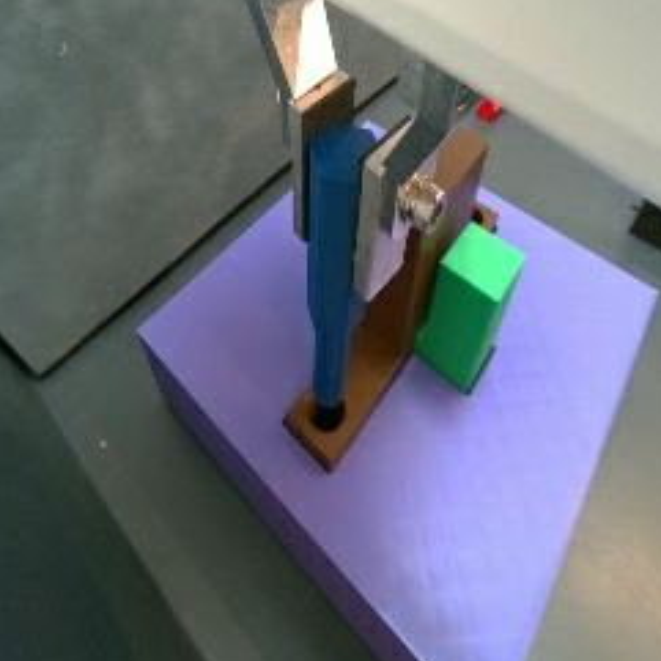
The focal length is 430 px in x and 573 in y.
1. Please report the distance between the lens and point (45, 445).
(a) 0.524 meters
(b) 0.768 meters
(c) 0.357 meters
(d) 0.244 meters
(d) 0.244 meters
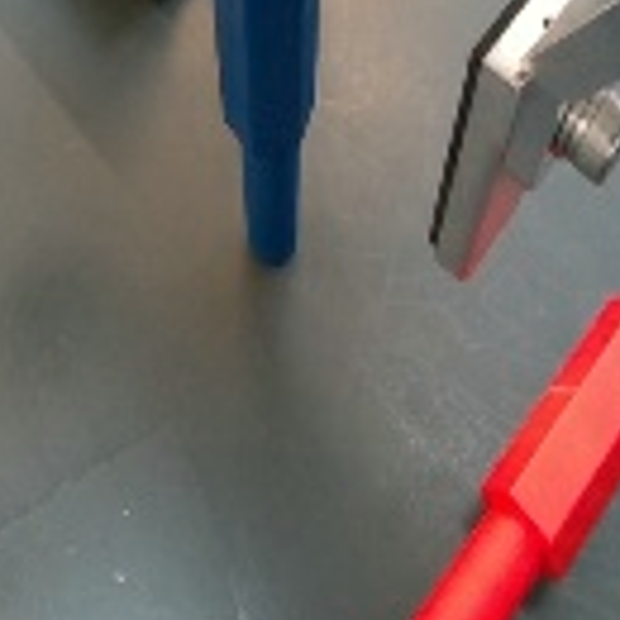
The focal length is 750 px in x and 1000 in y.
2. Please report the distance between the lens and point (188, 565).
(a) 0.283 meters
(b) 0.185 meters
(b) 0.185 meters
